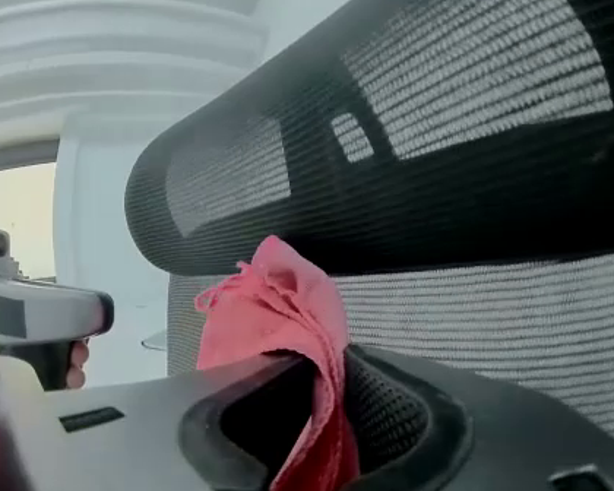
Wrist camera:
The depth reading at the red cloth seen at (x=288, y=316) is 4.5 inches.
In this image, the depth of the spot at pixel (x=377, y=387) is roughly 2.9 inches.
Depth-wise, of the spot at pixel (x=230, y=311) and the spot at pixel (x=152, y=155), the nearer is the spot at pixel (x=230, y=311).
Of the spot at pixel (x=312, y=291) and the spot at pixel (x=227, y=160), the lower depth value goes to the spot at pixel (x=312, y=291).
